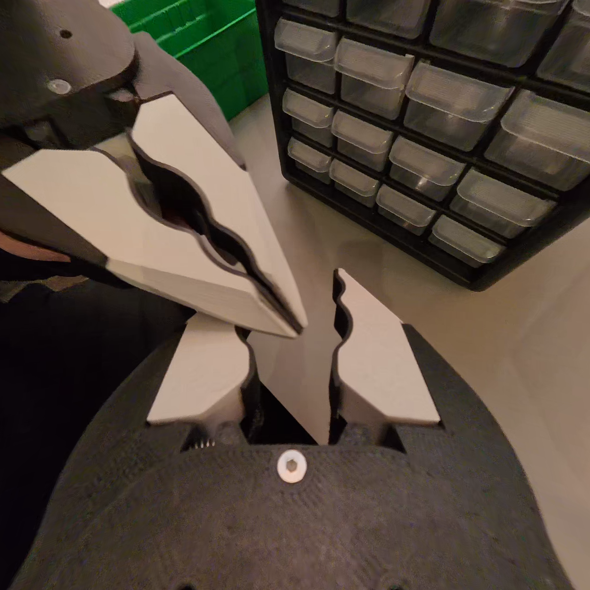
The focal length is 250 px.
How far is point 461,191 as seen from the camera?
0.181 m

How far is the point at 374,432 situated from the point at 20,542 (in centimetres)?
22.5

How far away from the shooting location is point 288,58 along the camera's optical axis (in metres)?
0.213

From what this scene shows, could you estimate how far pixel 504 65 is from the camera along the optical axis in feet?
0.430

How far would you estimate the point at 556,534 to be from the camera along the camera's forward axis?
172mm

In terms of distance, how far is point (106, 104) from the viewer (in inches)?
3.63

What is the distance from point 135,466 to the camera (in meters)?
0.053

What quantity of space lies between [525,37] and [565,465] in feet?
0.912

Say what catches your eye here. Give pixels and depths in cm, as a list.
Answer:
- pale beige tabletop [478,351]: 22.6 cm
- green plastic bin [207,48]: 30.3 cm

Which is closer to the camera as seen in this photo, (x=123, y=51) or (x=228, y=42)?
(x=123, y=51)

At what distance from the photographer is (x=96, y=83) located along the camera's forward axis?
0.282 ft

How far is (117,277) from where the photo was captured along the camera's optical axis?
8.5 cm

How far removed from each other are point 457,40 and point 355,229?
170 mm

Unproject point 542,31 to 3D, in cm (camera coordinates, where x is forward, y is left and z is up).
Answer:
(11.4, -11.4, 12.1)

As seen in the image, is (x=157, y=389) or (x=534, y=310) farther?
(x=534, y=310)

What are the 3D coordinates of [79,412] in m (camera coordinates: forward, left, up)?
(0.216, 0.189, -0.103)

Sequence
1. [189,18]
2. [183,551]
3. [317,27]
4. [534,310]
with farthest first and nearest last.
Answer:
[189,18] → [534,310] → [317,27] → [183,551]

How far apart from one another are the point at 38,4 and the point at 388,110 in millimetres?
193
